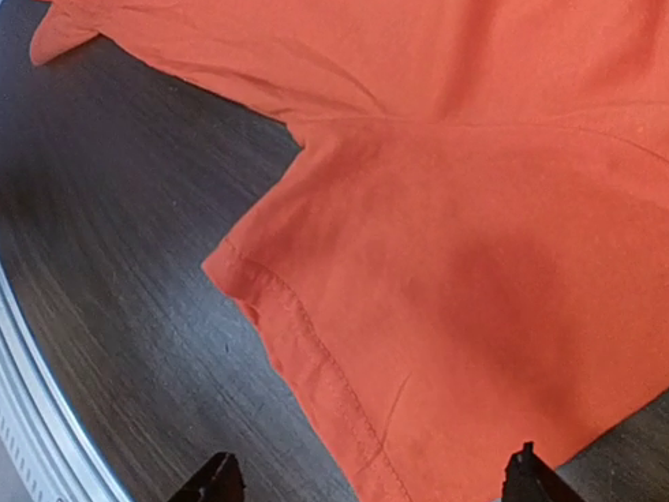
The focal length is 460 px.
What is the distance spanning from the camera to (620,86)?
13.9 centimetres

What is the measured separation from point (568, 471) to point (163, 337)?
19.9 cm

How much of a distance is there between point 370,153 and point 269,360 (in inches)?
3.88

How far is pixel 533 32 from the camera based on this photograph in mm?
155

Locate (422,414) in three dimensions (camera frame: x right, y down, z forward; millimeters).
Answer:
(33, 62, 166)

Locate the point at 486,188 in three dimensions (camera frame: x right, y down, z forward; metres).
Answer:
(0.055, -0.022, 0.161)

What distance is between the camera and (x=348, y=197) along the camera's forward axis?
0.610ft

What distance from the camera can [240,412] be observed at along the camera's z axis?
0.672 feet

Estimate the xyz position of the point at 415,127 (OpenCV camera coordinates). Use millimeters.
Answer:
(32, -48, 175)

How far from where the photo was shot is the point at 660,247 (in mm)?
131

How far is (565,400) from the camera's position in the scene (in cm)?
14.2

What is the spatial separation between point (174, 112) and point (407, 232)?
15.2 cm

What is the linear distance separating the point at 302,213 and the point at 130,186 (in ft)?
0.405

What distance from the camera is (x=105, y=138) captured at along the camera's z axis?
0.271 metres

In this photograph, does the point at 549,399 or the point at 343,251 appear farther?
the point at 343,251

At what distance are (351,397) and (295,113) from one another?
12.4 cm

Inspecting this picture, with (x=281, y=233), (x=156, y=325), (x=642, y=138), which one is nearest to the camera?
(x=642, y=138)

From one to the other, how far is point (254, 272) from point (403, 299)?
65 millimetres

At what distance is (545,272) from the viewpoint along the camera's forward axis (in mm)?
149

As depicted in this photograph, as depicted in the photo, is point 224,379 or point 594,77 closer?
point 594,77

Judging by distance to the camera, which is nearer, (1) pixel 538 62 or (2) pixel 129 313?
(1) pixel 538 62

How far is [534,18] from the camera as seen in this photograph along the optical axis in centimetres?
15.5

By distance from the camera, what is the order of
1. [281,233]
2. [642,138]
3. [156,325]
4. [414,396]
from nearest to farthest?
[642,138]
[414,396]
[281,233]
[156,325]
